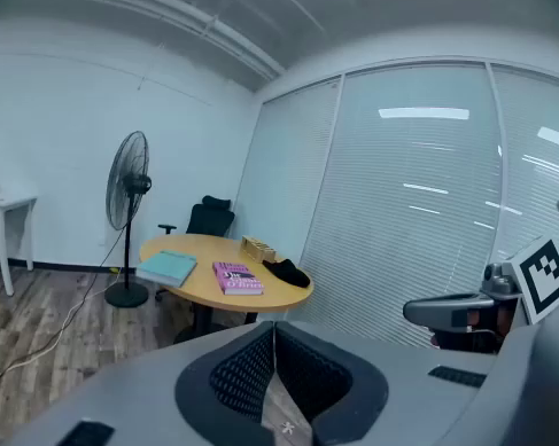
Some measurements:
[request] Which is the more faraway one, the spot at column 156, row 226 or the spot at column 351, row 214?
1) the spot at column 351, row 214 2) the spot at column 156, row 226
[reply] 2
[request] depth of the spot at column 396, row 126
1) 10 feet 2) 3 feet 3) 5 feet
[reply] 2
[request] How far would I have to move to get from the spot at column 396, row 126 to the spot at column 233, row 99 in a straight line?
1) 2 feet 2) 4 feet 3) 6 feet 4) 10 feet
[reply] 3
[request] How far away does the spot at column 212, row 124 sit from the point where this was shot?
1) 6 feet 2) 3 feet
[reply] 1
[request] closer to camera: the spot at column 305, row 101 or the spot at column 343, row 245?
1) the spot at column 343, row 245 2) the spot at column 305, row 101
[reply] 1
